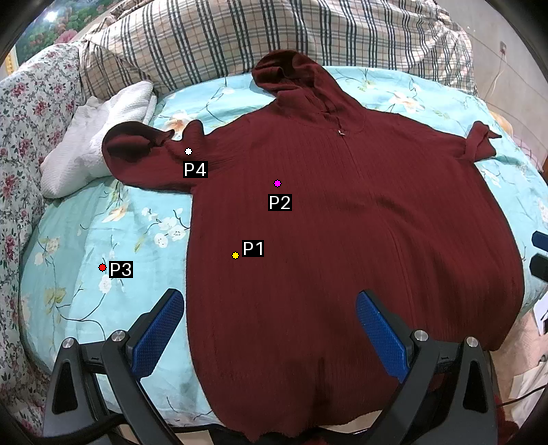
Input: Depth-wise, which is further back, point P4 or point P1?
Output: Point P4
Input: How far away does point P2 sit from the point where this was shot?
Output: 284 millimeters
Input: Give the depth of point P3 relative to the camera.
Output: 244 millimeters
